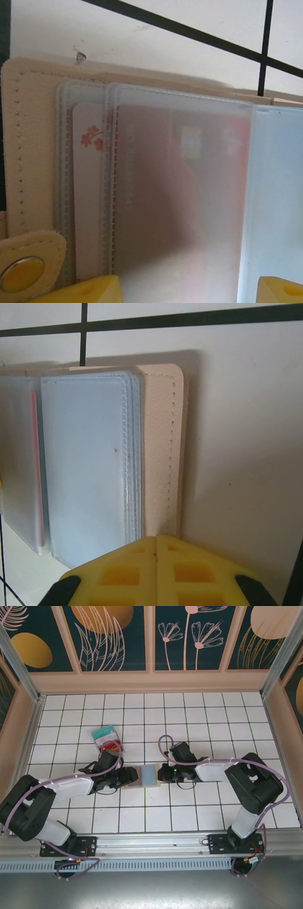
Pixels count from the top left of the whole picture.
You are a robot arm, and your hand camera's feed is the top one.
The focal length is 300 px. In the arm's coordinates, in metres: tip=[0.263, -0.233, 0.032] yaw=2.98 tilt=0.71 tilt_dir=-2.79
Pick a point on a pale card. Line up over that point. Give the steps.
Pale card: pixel (88, 173)
Spot straight below the gripper: (164, 273)
Offset right in the picture ≈ -0.024 m
Offset up in the picture ≈ 0.038 m
Picture right, in the arm's axes = (cos(yaw), sin(yaw)) = (cos(2.98), sin(2.98)) = (-0.987, 0.161)
Picture up, in the arm's axes = (-sin(yaw), cos(yaw)) = (-0.161, -0.987)
Move = offset right × picture right + offset up × picture up = -0.024 × (-0.987, 0.161) + 0.038 × (-0.161, -0.987) = (0.018, -0.041) m
New position = tip + move = (0.263, -0.233) + (0.018, -0.041) = (0.281, -0.274) m
Distance to move = √(0.018² + (-0.041)²) = 0.045 m
Lined up before moving (within 0.02 m)? 0.045 ≥ 0.02, so no
